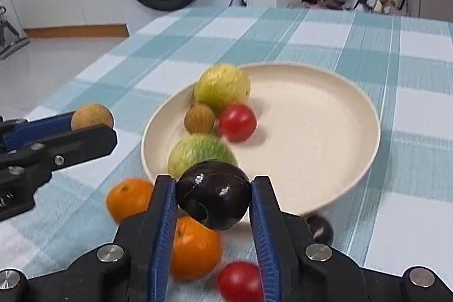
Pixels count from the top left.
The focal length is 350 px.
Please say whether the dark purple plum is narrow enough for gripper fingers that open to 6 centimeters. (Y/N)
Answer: Y
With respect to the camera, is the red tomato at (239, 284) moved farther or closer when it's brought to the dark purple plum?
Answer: closer
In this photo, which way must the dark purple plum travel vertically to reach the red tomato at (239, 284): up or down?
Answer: down
